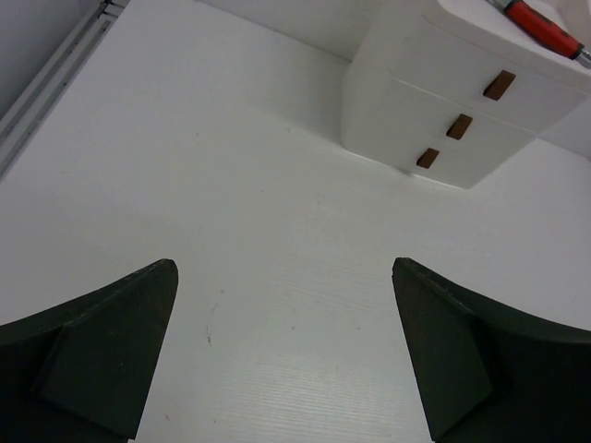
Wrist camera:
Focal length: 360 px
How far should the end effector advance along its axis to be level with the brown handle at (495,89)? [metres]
Around 0.341 m

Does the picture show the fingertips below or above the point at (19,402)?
Above

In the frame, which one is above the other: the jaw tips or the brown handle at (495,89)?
The brown handle at (495,89)

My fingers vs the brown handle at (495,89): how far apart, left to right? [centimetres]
25.8 cm to the right

